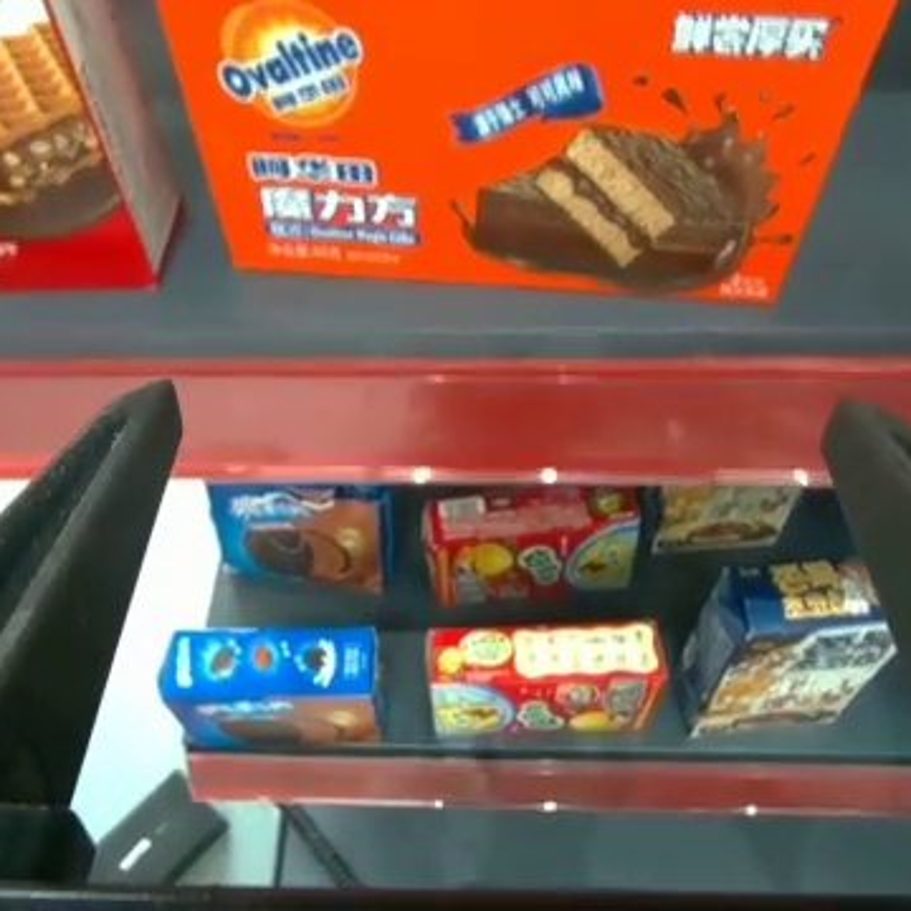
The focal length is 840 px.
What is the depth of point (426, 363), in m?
0.225
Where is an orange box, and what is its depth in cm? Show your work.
Position in the image: (545, 142)
Endpoints: (203, 151), (831, 151)
Size in the image = 831 - 203 = 628 px
Actual size ≈ 14.8 cm
Distance from the camera = focal length * actual size / size in the image = 840 * 14.8 / 628 = 19.8 cm
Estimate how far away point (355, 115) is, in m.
0.193
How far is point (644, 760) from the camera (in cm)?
55.0
